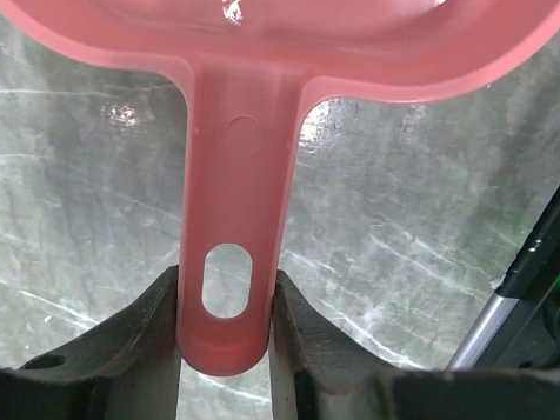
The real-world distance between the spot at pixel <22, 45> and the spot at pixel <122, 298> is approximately 10.4 centimeters.
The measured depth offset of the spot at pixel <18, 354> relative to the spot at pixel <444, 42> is 7.9 centimeters.
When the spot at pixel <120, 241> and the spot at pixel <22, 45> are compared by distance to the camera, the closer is the spot at pixel <22, 45>.
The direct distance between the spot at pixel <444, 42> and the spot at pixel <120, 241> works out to 13.0 centimeters.
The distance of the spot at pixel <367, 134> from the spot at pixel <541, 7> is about 6.7 centimeters.
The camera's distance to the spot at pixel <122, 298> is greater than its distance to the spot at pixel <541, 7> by 8.7 centimeters.
